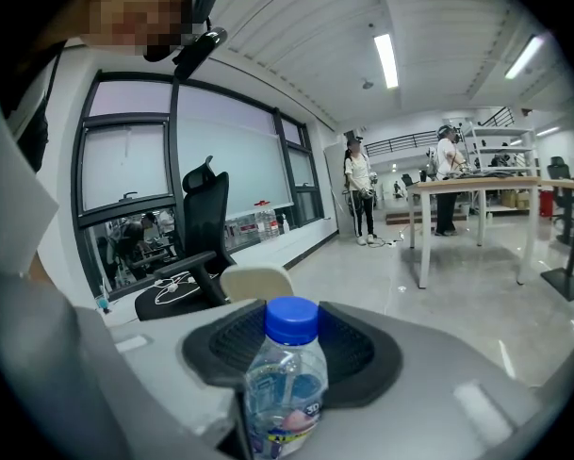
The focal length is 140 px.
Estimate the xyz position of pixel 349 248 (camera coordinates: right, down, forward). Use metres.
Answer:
(0.916, 0.271, 1.974)

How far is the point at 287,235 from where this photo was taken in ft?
6.58

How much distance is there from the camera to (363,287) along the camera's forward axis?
1032mm

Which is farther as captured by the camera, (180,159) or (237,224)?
(237,224)

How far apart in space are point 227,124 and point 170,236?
1.49m

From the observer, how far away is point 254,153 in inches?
72.29

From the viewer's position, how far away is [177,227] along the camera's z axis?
110.3 cm

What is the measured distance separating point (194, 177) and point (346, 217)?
2.56m

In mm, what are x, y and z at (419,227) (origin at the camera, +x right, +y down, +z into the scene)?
(2388, -50, 1981)

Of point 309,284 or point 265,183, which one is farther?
point 265,183

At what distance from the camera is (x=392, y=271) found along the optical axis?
3.636 ft

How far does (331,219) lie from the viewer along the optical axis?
9.031ft

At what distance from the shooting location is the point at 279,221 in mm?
2117

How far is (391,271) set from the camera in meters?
1.10

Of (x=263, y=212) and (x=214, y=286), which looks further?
(x=263, y=212)

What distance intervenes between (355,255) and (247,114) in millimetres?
2512

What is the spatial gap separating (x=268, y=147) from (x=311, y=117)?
4.800 feet

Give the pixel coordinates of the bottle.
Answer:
[284, 387]
